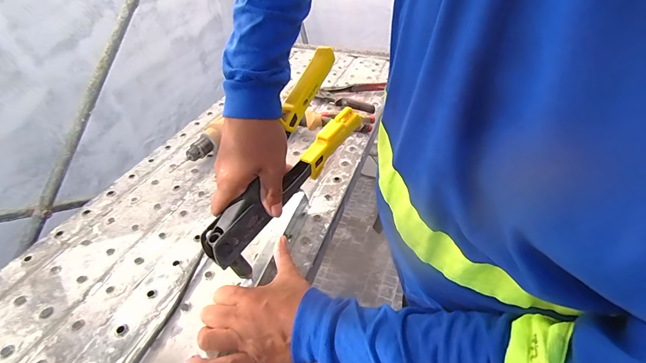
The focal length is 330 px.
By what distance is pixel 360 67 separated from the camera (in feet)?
3.283

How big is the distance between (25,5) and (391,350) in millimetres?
885

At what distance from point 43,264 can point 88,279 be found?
84 millimetres

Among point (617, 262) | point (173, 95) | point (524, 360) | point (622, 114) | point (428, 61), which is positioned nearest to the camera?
point (622, 114)

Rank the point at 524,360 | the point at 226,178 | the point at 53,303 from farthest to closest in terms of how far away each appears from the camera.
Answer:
the point at 53,303 > the point at 226,178 > the point at 524,360

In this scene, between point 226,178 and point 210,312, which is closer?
point 226,178

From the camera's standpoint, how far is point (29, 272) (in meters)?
0.461

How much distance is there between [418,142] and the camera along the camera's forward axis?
0.795 ft

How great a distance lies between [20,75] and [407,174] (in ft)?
2.638

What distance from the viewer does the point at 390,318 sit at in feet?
1.011

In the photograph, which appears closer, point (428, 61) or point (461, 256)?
point (428, 61)

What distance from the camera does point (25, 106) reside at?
26.59 inches

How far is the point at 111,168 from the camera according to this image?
2.992ft

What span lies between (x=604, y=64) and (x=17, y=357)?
0.569m

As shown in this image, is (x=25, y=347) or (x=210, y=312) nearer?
(x=210, y=312)

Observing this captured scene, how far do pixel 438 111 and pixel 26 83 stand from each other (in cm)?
83.4

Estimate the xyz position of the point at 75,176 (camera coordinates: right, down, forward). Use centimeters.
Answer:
(-61.5, -1.4, 81.7)

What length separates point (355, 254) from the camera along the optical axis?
4.939 ft

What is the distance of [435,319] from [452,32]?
23.9 cm

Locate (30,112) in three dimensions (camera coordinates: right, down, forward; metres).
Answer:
(-0.609, -0.143, 0.685)

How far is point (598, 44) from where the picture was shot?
0.399ft

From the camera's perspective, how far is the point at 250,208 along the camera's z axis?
332 millimetres

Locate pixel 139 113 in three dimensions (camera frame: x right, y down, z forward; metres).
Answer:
(-0.529, -0.197, 0.949)
